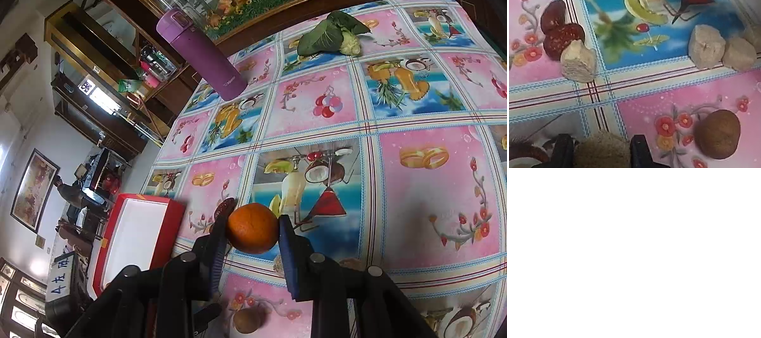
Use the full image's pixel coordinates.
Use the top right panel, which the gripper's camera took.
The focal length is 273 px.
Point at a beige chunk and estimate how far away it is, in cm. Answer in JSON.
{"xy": [578, 62], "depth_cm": 15.2}
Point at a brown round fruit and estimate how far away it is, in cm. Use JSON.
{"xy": [717, 139], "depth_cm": 12.7}
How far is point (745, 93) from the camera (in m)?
0.166
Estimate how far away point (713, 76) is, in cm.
17.2
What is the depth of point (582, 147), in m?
0.119
